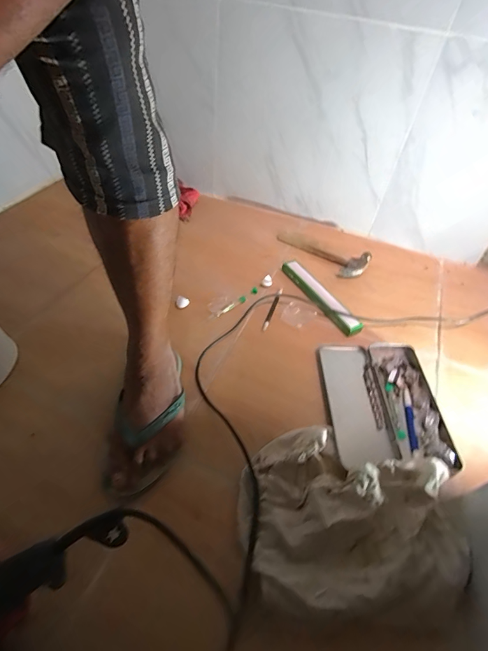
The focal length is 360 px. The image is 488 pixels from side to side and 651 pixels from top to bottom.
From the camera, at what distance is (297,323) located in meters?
0.767

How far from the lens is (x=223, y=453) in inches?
22.97

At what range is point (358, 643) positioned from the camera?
0.488 meters

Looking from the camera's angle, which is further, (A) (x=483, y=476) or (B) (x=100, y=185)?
(A) (x=483, y=476)

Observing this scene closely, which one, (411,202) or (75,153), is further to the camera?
(411,202)

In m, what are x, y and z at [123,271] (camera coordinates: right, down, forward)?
(-0.156, -0.070, 0.464)

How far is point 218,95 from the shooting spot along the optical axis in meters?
0.948

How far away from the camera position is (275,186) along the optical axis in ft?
3.446

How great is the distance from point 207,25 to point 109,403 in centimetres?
89.5

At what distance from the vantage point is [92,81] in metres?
0.296

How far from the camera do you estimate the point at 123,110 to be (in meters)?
0.322

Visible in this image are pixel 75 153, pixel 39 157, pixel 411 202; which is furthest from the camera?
pixel 39 157

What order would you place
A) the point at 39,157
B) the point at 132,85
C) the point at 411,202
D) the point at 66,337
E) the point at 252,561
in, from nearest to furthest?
the point at 132,85 → the point at 252,561 → the point at 66,337 → the point at 411,202 → the point at 39,157

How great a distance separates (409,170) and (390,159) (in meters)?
0.056

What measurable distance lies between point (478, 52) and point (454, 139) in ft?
0.536

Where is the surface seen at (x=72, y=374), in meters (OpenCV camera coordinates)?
(-0.316, 0.090, 0.661)

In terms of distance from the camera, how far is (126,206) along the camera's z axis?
391mm

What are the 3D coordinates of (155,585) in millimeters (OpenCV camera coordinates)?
(-113, 330, 455)

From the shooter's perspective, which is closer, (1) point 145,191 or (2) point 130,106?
(2) point 130,106

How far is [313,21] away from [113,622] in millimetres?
1102

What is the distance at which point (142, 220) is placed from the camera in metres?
0.409

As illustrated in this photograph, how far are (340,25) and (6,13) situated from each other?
78.3cm

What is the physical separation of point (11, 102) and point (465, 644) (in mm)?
1454
